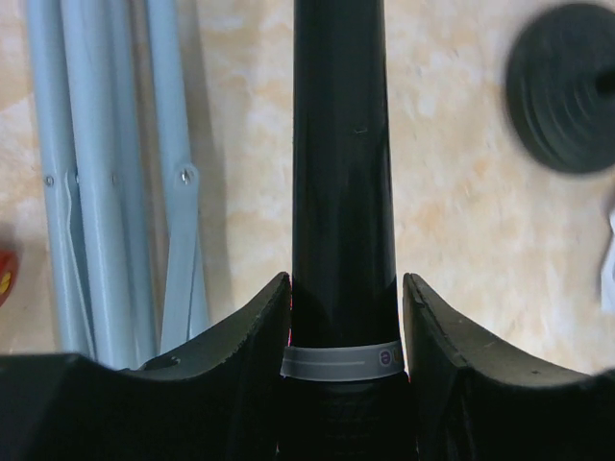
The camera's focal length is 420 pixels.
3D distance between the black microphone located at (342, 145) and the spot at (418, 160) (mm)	150
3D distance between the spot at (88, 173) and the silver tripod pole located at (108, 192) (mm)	10
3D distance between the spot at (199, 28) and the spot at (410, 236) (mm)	162
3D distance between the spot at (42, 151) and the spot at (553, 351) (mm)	345
